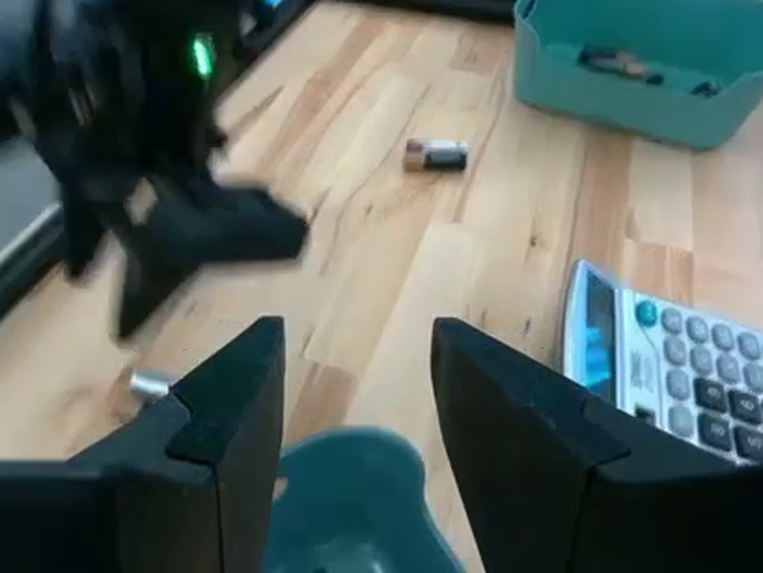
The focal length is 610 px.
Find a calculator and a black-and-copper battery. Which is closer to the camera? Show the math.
Calculator: pixel (719, 383), depth ≈ 31.0 cm
Black-and-copper battery: pixel (433, 153), depth ≈ 47.3 cm
Depths: 31.0 < 47.3
Closer: calculator
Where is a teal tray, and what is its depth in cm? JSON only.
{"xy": [715, 38], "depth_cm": 52.8}
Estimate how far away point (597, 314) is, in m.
0.325
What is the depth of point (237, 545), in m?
0.069
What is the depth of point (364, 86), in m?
0.569
